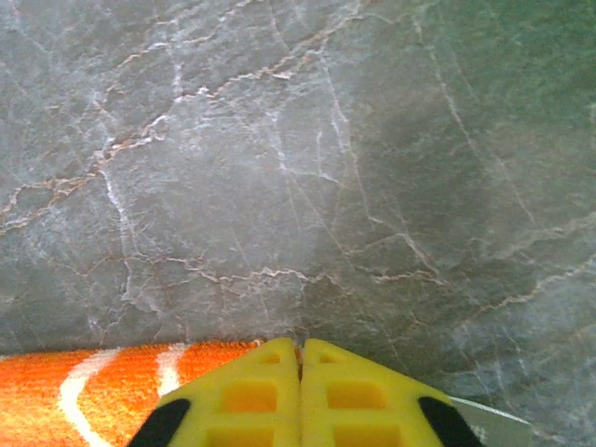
The depth of the point at (x=285, y=45) is 8.6 cm.
The depth of the point at (x=568, y=155) is 7.3 cm.
The depth of the point at (x=192, y=202) is 9.9 cm.
The depth of the point at (x=296, y=246) is 9.2 cm.
The depth of the point at (x=350, y=382) is 7.1 cm.
The depth of the point at (x=340, y=209) is 8.8 cm.
The picture puts the point at (x=399, y=209) at a depth of 8.4 cm.
The real-world distance between the point at (x=340, y=209) and the point at (x=285, y=45) is approximately 4.1 cm.
